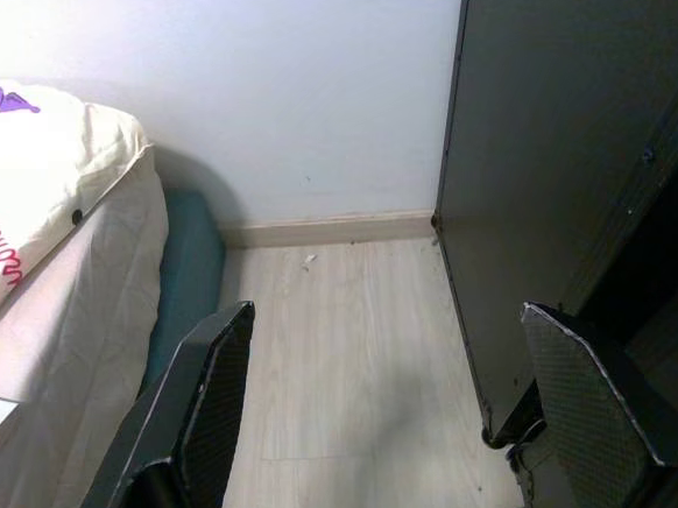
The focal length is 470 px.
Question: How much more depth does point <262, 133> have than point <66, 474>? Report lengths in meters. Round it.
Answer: 0.33 m

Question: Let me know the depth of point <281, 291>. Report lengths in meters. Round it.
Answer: 0.99 m

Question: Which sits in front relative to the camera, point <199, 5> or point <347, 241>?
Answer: point <199, 5>

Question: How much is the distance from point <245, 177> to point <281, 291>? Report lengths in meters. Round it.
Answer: 0.24 m

